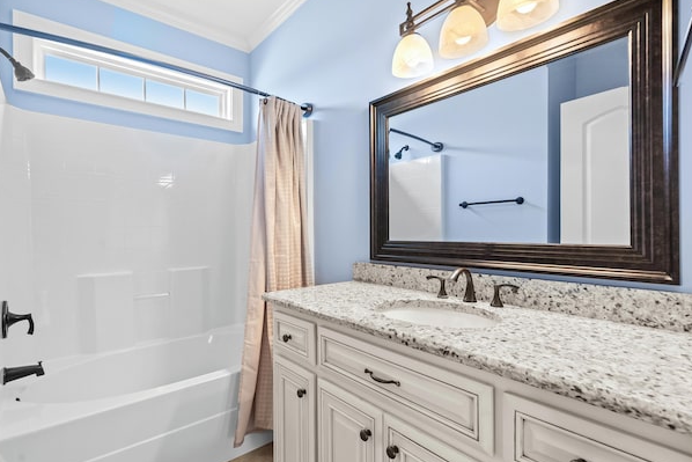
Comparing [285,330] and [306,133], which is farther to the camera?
[306,133]

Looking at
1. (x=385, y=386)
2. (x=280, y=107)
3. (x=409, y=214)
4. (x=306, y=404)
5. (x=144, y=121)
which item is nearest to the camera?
(x=385, y=386)

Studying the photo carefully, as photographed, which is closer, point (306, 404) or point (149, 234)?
point (306, 404)

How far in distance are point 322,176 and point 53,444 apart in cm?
173

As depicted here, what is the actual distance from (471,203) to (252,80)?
2292 mm

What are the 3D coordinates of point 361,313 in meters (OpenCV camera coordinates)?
(0.05, 0.27, 1.09)

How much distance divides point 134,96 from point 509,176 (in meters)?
2.55

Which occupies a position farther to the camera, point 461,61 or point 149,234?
point 149,234

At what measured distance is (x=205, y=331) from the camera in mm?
2477

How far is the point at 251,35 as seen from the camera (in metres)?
2.73

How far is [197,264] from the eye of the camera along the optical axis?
2468mm

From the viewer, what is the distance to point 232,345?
253 centimetres

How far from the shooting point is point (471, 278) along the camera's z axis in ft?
4.01

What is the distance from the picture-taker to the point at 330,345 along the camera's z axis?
3.71 ft

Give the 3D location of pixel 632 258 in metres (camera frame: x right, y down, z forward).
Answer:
(0.80, 0.08, 0.96)

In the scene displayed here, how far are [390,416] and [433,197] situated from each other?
0.91 meters

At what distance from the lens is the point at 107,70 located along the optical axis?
7.50 ft

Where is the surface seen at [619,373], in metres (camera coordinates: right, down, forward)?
(0.49, 0.25, 0.61)

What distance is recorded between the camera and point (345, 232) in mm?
1908

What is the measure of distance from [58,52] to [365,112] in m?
2.06

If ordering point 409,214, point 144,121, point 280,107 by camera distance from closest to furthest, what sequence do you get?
point 409,214 < point 280,107 < point 144,121

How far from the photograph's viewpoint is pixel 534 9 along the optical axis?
3.58ft

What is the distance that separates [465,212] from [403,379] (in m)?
0.75
